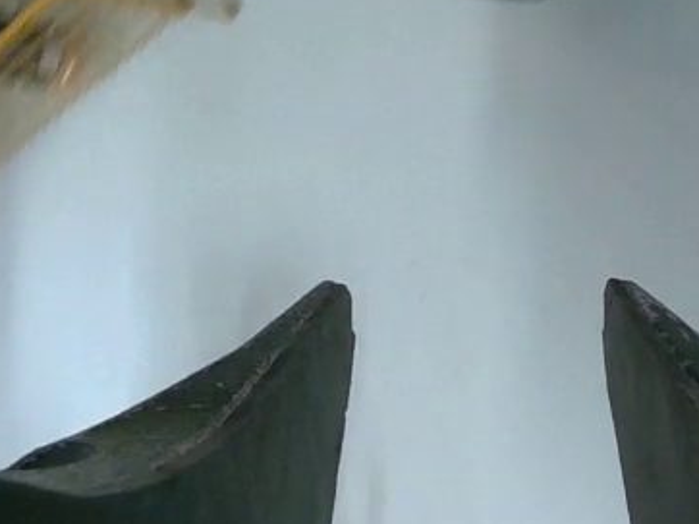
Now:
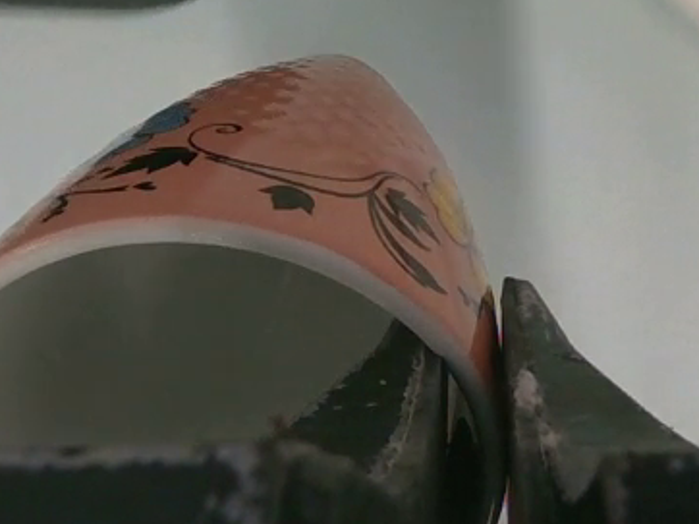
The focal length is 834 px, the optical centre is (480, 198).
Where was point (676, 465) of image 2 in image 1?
on the gripper
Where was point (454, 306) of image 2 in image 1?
moved
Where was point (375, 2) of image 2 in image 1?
out of view
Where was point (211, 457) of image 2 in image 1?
on the gripper
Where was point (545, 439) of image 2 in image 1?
on the gripper
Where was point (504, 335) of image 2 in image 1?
on the gripper
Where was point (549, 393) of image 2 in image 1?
on the gripper
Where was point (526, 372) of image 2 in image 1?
on the gripper
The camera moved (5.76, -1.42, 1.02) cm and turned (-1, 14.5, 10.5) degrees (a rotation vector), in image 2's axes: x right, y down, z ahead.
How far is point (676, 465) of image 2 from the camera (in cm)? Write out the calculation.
Match in image 1: it moves with the camera, so can't triangulate
Estimated depth ≈ 3.4 cm
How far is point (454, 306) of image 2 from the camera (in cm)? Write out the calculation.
Match in image 1: it moved, so can't triangulate
Estimated depth ≈ 11.3 cm
